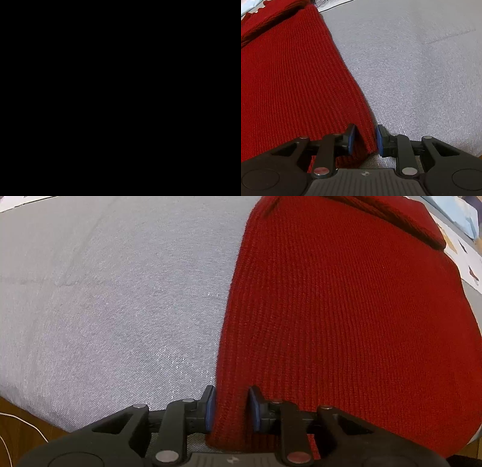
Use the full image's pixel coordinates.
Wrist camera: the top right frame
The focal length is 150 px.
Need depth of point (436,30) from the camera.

About 22.0 centimeters.

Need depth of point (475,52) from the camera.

About 19.1 centimeters.

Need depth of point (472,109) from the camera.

About 15.9 centimeters.

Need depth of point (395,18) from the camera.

About 24.8 centimeters.

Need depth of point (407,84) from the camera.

About 19.1 centimeters.

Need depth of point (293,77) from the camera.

About 22.0 centimeters.

